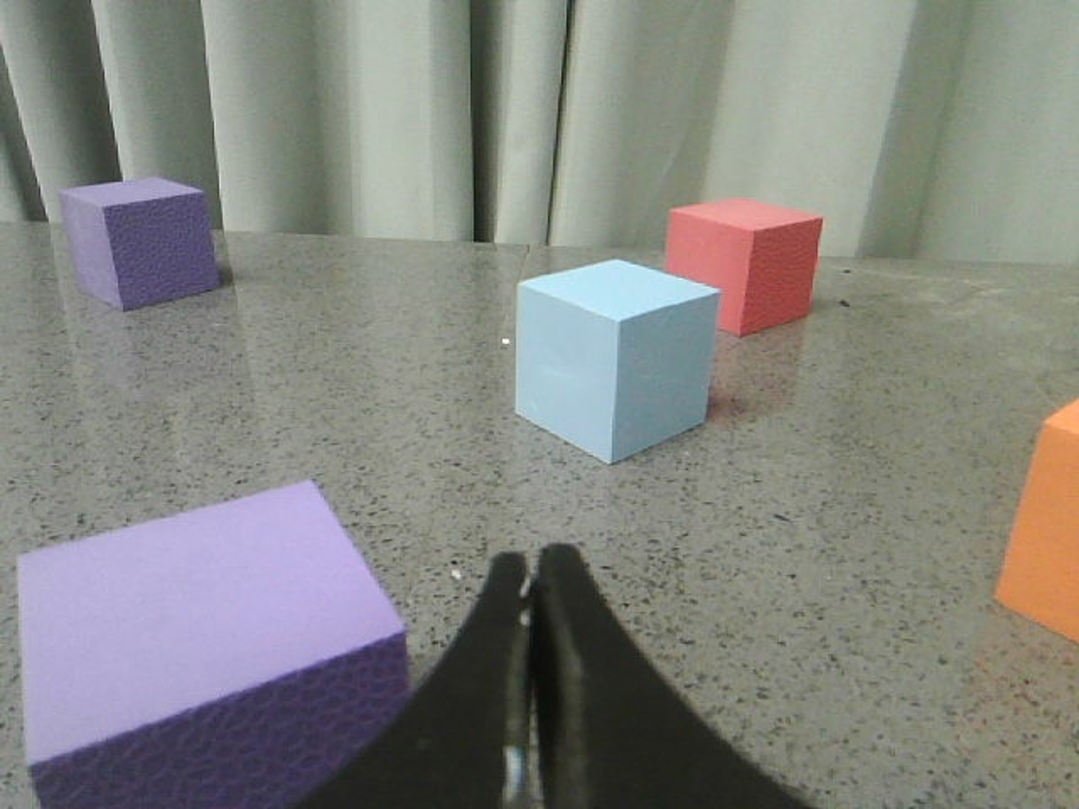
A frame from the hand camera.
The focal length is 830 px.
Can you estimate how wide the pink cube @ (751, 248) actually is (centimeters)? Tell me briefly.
In reality, the pink cube @ (751, 248) is 8.3 centimeters wide.
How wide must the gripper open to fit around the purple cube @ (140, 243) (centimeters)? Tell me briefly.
The purple cube @ (140, 243) is roughly 8.0 centimeters across.
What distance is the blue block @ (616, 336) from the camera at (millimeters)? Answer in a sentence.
From the viewpoint of this photo, the blue block @ (616, 336) is 309 millimeters away.
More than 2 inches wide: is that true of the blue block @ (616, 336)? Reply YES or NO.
YES
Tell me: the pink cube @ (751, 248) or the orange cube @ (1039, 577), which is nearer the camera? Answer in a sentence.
When the pink cube @ (751, 248) and the orange cube @ (1039, 577) are compared by distance to the camera, the closer is the orange cube.
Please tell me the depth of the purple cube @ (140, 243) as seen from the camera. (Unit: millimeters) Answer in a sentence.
Relative to the camera, the purple cube @ (140, 243) sits at a depth of 472 millimeters.
